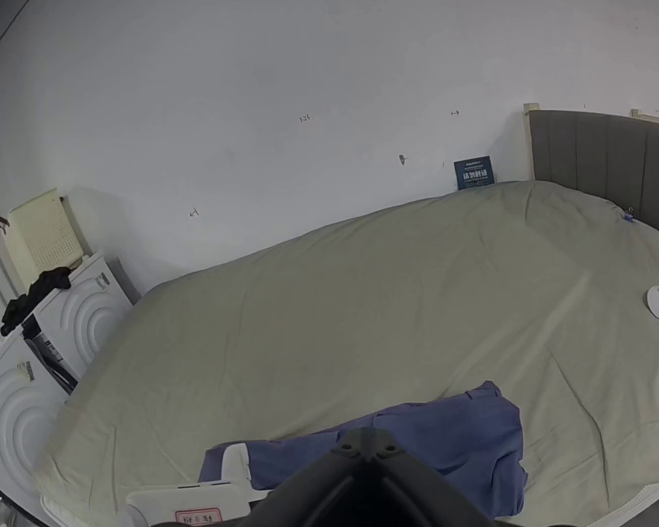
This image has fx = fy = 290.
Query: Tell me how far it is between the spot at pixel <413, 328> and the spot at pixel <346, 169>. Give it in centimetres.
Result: Approximately 88.6 centimetres
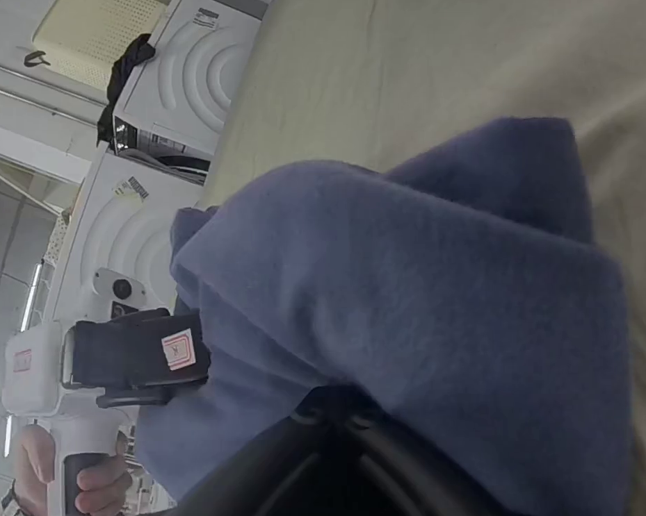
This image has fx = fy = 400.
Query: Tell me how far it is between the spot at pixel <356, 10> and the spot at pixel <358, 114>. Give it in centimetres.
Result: Approximately 13.3 centimetres
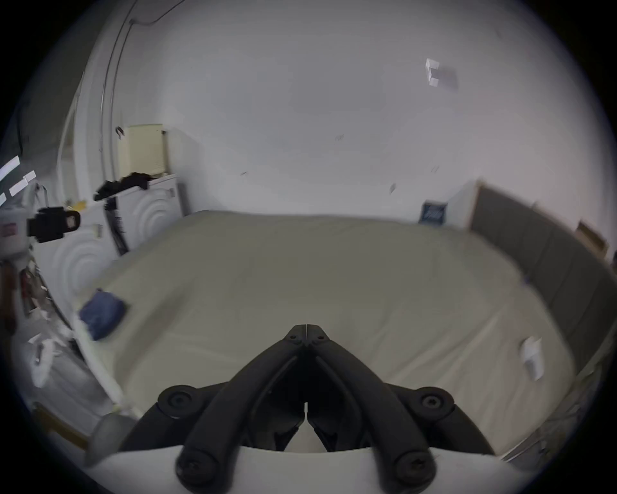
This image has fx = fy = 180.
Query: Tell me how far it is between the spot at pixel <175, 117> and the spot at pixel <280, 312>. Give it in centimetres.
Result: Approximately 177.8 centimetres
